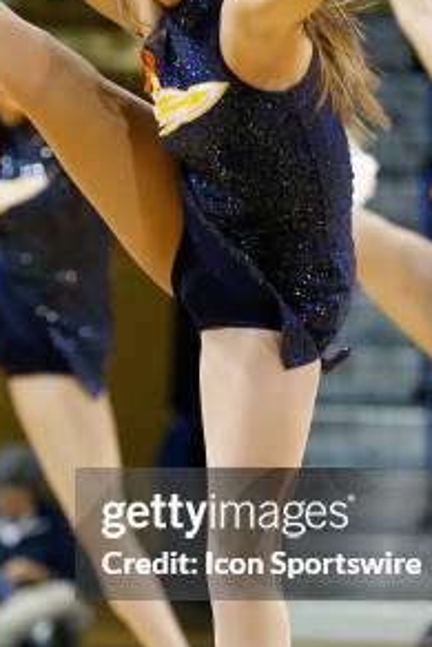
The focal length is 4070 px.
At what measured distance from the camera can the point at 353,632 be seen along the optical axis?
1422 cm

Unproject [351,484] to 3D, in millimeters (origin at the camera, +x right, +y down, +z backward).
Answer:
(222, 263, -6685)

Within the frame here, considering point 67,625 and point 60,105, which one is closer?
point 60,105

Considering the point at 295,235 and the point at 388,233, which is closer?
the point at 295,235

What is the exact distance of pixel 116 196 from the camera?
5.99 metres

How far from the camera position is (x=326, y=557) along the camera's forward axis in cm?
637

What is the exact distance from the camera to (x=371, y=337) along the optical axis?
15.9 metres

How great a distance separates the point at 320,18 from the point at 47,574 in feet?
27.1

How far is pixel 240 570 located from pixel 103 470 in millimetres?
1509

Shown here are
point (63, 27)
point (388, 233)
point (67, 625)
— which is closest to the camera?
point (388, 233)

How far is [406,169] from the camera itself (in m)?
15.7

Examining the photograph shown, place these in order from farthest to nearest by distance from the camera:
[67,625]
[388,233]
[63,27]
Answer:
[63,27] > [67,625] > [388,233]

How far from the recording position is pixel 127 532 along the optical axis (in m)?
6.78

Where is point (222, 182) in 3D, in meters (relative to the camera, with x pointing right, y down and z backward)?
(0.01, -0.20, -5.83)

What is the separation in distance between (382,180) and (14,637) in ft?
9.11

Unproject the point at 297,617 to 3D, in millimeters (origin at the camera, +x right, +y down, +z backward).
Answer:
(289, 1034, -14357)

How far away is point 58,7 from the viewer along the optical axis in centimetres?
1893

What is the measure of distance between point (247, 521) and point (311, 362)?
0.87ft

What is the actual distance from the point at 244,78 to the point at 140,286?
16476 millimetres

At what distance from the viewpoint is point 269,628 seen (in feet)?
18.9

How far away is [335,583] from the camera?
6628 mm

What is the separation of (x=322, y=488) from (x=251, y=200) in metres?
0.74
